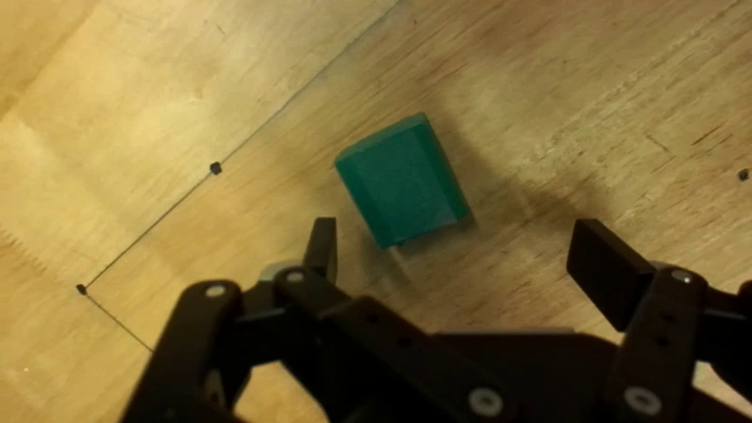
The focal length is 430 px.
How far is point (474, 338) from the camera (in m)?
0.094
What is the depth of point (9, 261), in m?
0.209
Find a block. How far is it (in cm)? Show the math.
Location: (405, 179)
Endpoints: (356, 206), (449, 161)
Span in the image = sqrt((449 - 356)^2 + (206 - 161)^2) = 103 px
Real span: about 3.6 cm
Depth = focal length * real span / span in the image = 430 * 3.6 / 103 = 15.0 cm
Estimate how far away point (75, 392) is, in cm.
22.8
